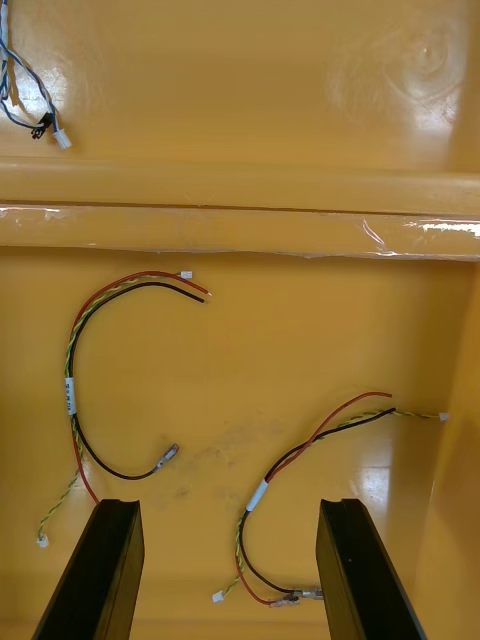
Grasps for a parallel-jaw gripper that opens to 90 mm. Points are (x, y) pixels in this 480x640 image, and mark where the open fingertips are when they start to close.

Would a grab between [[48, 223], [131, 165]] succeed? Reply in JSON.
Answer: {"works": false, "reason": "misses"}

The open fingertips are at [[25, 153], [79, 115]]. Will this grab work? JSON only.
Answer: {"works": true}

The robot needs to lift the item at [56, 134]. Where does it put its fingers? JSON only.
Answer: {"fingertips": [[23, 155], [82, 114]]}

